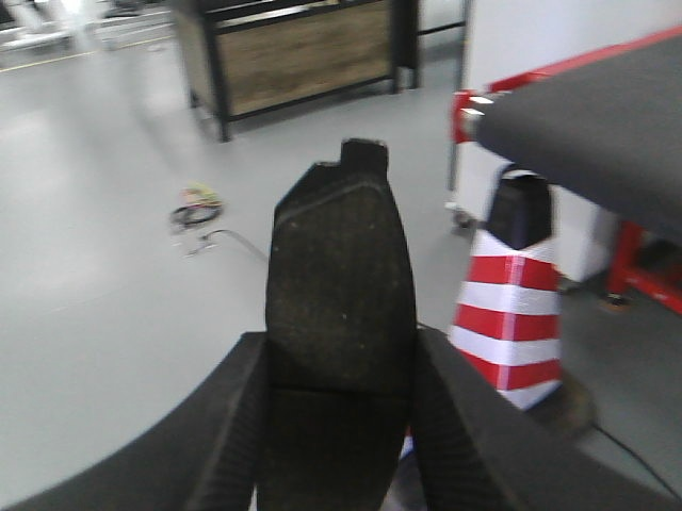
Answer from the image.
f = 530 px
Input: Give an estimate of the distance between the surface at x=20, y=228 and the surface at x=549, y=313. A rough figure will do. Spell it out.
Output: Two hundred fifteen centimetres
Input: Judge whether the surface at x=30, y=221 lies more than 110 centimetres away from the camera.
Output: Yes
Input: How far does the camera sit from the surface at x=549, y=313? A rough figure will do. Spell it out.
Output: One hundred thirteen centimetres
